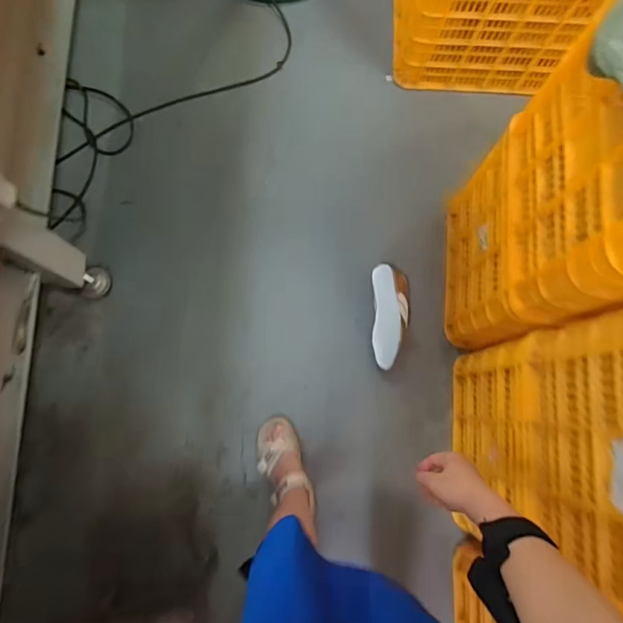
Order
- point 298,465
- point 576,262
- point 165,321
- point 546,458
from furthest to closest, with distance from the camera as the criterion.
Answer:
point 165,321, point 298,465, point 546,458, point 576,262

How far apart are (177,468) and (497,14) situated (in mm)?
1336

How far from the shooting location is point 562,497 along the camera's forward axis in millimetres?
667

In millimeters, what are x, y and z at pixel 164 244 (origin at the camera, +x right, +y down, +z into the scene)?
(-400, -182, 1227)

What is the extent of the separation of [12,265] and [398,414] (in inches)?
35.50

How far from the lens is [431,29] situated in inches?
42.96

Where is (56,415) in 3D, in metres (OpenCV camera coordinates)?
(-0.610, 0.248, 1.085)

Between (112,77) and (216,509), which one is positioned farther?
(112,77)

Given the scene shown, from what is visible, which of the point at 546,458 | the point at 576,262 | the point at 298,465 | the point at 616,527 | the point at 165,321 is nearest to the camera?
the point at 616,527

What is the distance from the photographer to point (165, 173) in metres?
1.267

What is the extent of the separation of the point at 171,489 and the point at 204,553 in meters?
0.164

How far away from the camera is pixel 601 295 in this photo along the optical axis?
612mm

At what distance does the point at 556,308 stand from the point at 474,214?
40.5 cm

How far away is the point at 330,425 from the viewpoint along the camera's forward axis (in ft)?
3.615

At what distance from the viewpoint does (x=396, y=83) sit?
53.12 inches

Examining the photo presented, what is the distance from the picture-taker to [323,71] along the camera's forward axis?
1333 mm

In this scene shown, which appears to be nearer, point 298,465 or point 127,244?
point 298,465

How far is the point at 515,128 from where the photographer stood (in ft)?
2.827

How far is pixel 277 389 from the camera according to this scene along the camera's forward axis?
114.2 centimetres

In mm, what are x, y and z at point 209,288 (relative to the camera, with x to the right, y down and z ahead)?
(-273, -62, 1206)

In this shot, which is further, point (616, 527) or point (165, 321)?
point (165, 321)

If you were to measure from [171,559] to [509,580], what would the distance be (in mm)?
913

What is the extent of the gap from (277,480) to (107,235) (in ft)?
2.562
